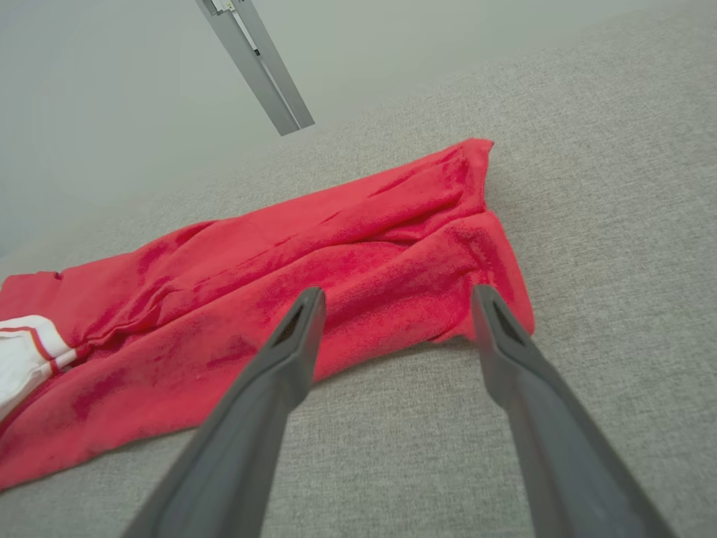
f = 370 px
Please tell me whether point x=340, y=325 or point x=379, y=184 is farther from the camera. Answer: Point x=379, y=184
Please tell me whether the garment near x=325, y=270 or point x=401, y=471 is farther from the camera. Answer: The garment near x=325, y=270
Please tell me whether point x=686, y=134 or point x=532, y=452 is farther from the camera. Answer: Point x=686, y=134
